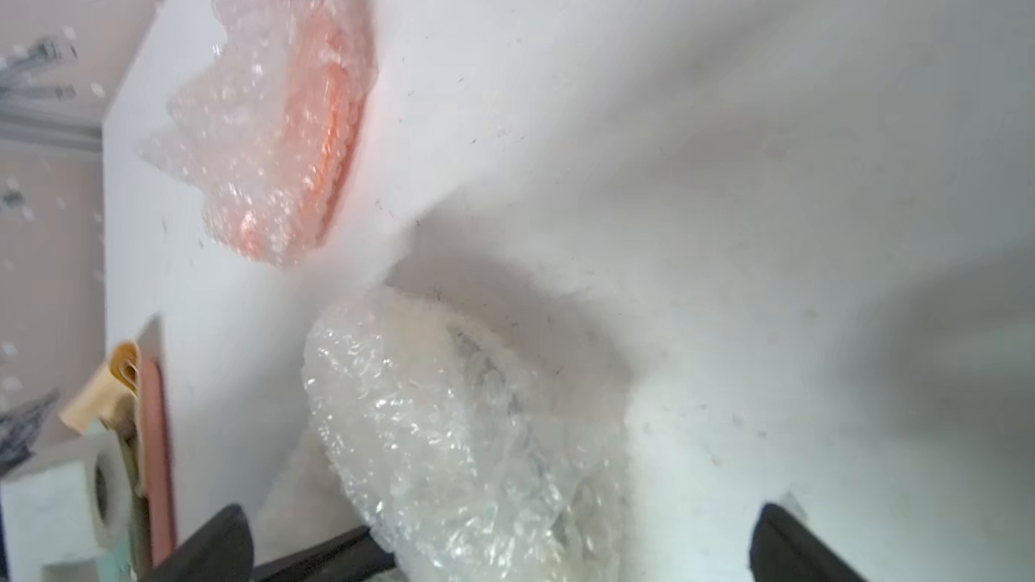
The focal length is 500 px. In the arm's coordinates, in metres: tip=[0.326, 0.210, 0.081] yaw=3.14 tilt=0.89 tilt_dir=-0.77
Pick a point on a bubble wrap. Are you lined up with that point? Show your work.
Bubble wrap: pixel (478, 483)
Going straight down, the gripper lands at: (664, 449)
Offset right in the picture ≈ -0.035 m
Offset up in the picture ≈ -0.006 m
Picture right, in the arm's axes = (cos(yaw), sin(yaw)) = (cos(3.14), sin(3.14)) = (-1.000, 0.002)
Picture up, in the arm's axes = (-sin(yaw), cos(yaw)) = (-0.002, -1.000)
Move = offset right × picture right + offset up × picture up = -0.035 × (-1.000, 0.002) + (-0.006) × (-0.002, -1.000) = (0.035, 0.006) m
Goal = tip + move = (0.326, 0.210) + (0.035, 0.006) = (0.361, 0.216) m
Distance to move = √(0.035² + 0.006²) = 0.036 m
Lined up (within 0.02 m)? 0.036 ≥ 0.02, so no
